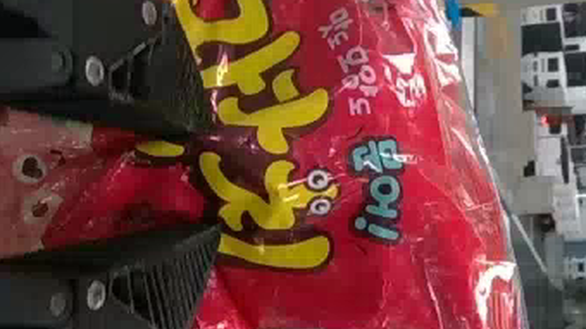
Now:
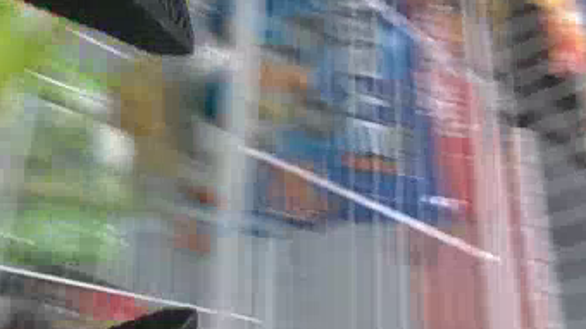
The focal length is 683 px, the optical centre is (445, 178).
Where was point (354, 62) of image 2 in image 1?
out of view
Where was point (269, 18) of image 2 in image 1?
out of view
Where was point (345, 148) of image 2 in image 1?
out of view
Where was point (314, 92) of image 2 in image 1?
out of view
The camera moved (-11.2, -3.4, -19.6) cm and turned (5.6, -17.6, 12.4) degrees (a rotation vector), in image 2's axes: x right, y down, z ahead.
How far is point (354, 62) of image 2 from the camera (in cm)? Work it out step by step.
Same point in image 1: out of view, so can't triangulate
Depth ≈ 54.1 cm
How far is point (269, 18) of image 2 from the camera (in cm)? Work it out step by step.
Same point in image 1: out of view, so can't triangulate
Depth ≈ 56.0 cm
